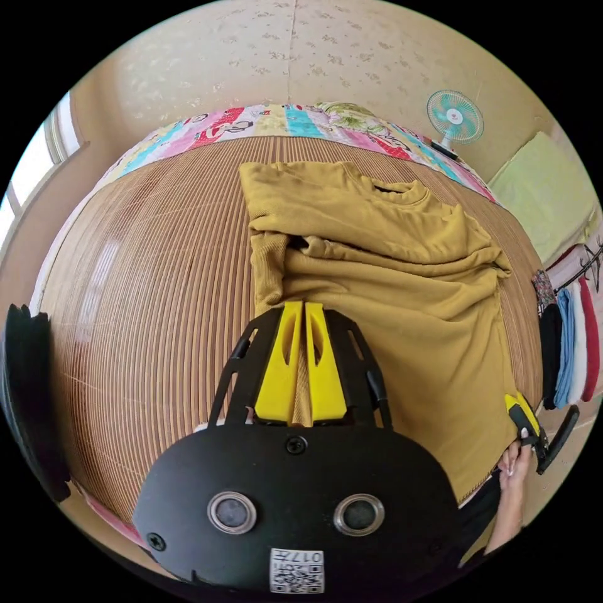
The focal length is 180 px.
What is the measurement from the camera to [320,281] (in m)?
0.156

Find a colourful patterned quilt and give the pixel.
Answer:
(264, 122)

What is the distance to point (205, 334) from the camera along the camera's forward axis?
13.9cm

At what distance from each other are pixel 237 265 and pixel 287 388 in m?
0.139

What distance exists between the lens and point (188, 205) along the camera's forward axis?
0.201 m

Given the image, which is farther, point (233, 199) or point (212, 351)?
point (233, 199)

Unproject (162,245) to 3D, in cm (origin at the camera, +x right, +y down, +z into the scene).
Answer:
(-17.9, -7.7, 17.1)

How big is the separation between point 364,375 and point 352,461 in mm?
40

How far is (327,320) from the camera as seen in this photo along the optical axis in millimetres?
105

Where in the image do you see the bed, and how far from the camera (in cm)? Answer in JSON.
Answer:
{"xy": [156, 264], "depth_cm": 15.9}

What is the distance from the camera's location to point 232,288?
158mm

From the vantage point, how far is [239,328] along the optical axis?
14.5cm

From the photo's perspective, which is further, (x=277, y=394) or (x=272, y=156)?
(x=272, y=156)

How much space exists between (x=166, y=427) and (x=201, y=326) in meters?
0.099

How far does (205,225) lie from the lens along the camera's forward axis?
0.185 m

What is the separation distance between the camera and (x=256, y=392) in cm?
6.6

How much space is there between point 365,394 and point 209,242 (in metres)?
0.204

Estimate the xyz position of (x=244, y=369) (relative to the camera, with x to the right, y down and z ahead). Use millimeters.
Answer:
(-28, 29, 76)

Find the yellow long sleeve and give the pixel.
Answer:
(402, 282)

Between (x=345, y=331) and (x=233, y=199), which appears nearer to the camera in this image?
(x=345, y=331)
